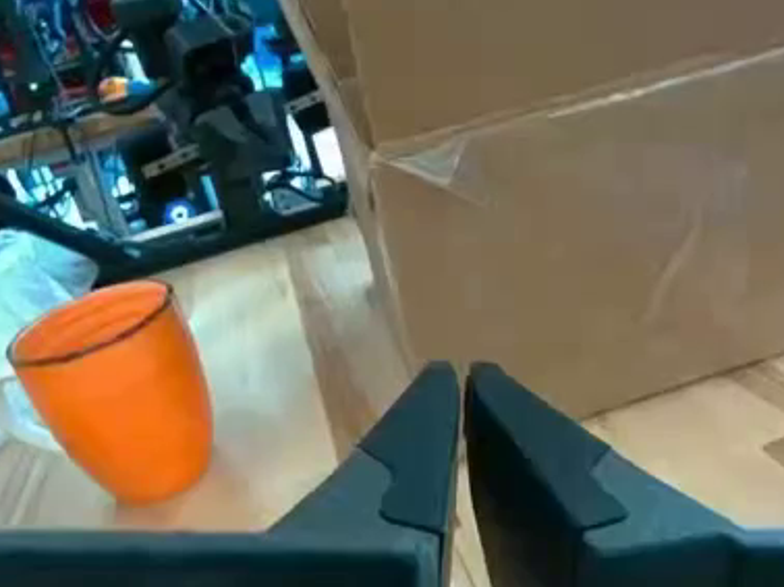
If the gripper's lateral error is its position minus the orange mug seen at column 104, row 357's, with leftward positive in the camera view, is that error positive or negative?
negative

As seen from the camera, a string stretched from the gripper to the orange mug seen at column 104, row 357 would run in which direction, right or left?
left

